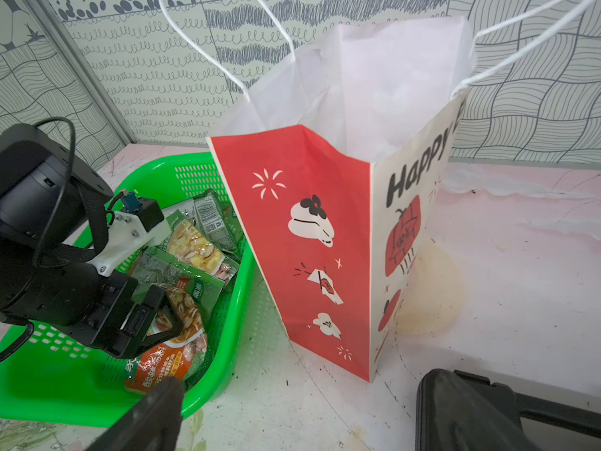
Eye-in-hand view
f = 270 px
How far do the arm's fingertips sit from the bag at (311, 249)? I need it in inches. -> about 4.7 inches
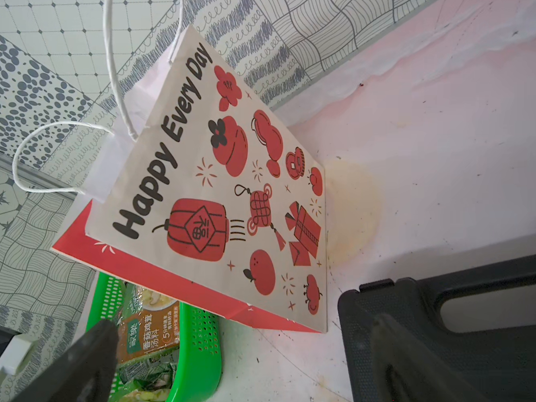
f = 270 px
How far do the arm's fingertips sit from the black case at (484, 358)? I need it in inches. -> about 7.0 inches
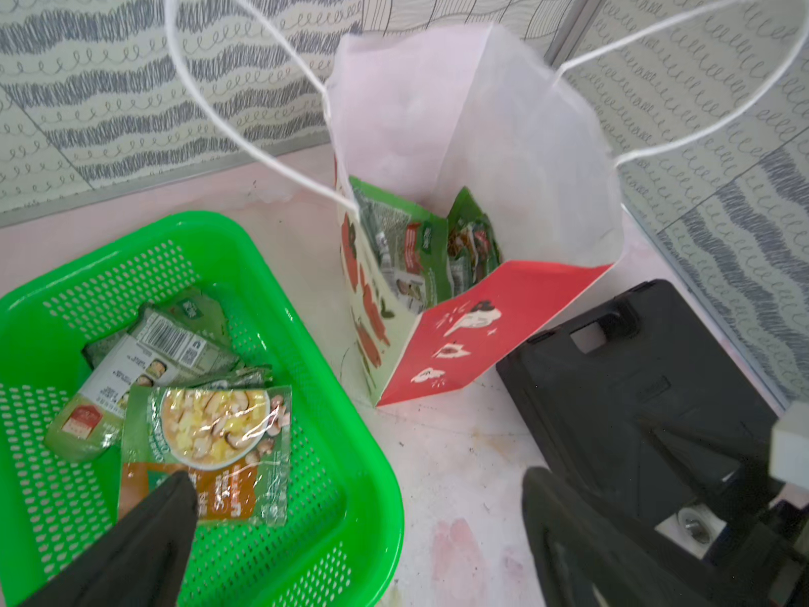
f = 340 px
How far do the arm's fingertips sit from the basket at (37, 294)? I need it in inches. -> about 15.0 inches
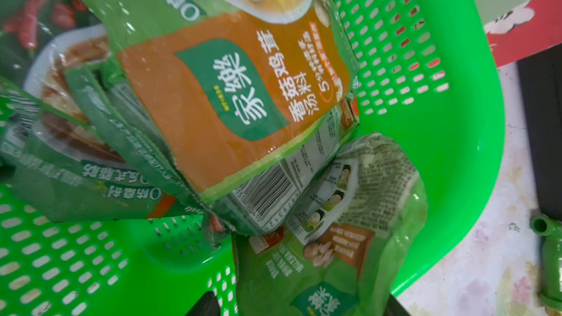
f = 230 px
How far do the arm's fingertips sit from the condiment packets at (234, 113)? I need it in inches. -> about 3.1 inches
